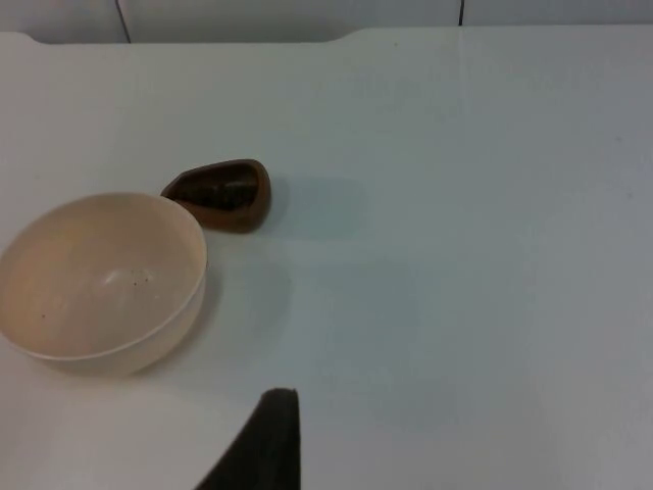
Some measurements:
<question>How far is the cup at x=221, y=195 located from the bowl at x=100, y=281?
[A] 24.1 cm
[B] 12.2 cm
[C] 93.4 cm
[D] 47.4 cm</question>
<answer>B</answer>
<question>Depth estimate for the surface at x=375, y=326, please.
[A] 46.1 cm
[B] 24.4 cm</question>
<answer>A</answer>
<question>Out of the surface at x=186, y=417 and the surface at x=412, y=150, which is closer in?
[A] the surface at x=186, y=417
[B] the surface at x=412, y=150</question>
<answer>A</answer>
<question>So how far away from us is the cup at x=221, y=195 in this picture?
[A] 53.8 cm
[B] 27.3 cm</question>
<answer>A</answer>
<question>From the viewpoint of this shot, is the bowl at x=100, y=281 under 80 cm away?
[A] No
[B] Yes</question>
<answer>B</answer>
